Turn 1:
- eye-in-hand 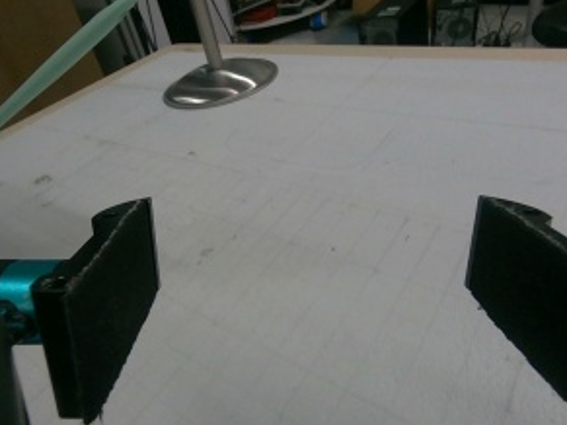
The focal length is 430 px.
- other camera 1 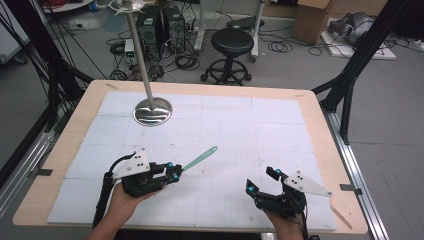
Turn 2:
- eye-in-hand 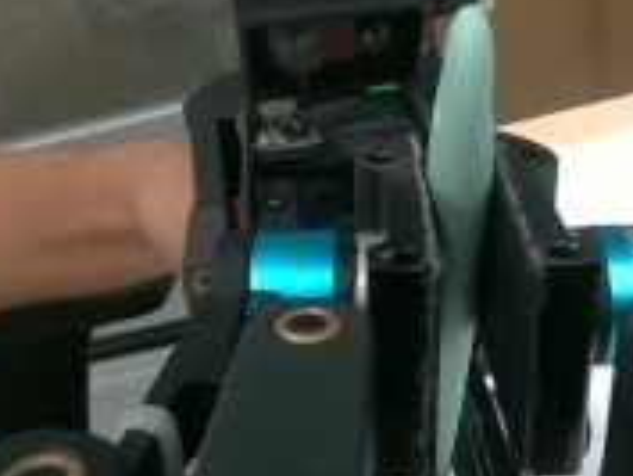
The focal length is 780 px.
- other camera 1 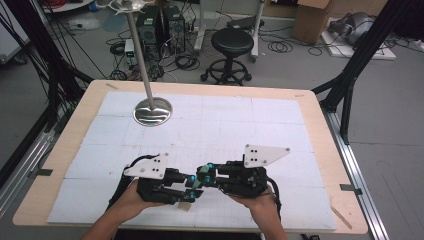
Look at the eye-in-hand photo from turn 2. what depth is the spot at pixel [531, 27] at 1869 millimeters
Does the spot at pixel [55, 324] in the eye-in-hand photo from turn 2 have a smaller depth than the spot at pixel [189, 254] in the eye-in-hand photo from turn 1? no
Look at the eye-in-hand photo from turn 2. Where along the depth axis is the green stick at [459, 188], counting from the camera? 91 millimeters
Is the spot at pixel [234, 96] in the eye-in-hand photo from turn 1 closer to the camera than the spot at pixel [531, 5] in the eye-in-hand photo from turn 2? yes
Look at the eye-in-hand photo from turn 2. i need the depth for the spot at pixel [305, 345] 63 millimeters
